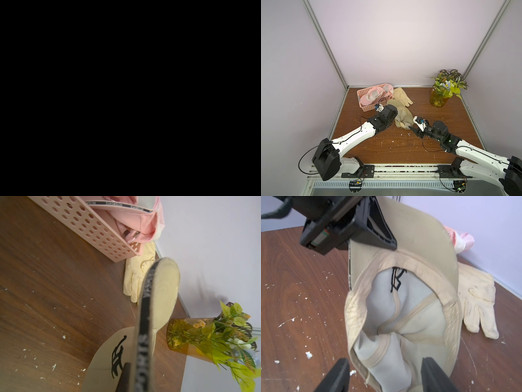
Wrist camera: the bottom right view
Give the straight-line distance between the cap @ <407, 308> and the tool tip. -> Approx. 5.8 inches
